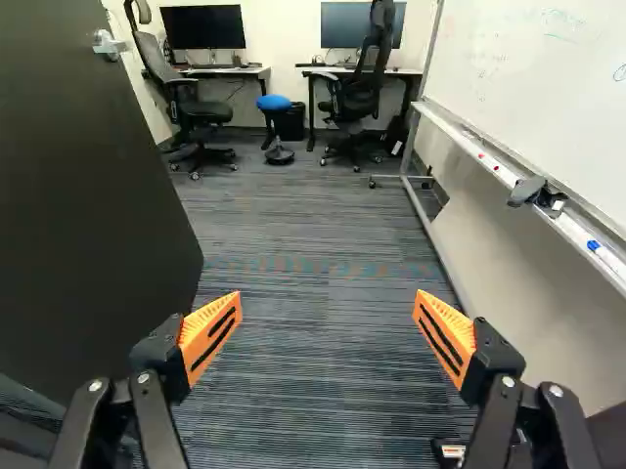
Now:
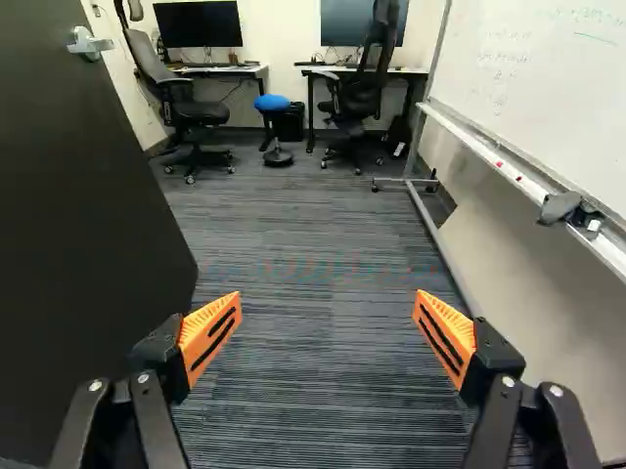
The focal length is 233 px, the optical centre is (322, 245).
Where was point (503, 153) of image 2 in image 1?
[485, 147]
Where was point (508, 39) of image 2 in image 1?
[490, 41]
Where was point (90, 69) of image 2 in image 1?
[110, 69]
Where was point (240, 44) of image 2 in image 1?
[243, 46]
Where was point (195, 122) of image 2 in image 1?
[200, 121]
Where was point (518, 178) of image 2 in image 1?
[496, 167]
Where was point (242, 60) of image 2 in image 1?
[245, 61]
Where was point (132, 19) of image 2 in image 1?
[141, 22]
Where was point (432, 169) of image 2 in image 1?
[428, 166]
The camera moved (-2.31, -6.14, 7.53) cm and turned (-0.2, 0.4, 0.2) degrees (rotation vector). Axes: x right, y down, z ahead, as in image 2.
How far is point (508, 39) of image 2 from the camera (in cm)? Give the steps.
Match in image 1: (490, 41)
Lens distortion: too large to triangulate
Depth: about 82.9 cm
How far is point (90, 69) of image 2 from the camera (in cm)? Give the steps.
Match in image 1: (110, 69)
Lens distortion: too large to triangulate
Depth: about 56.5 cm
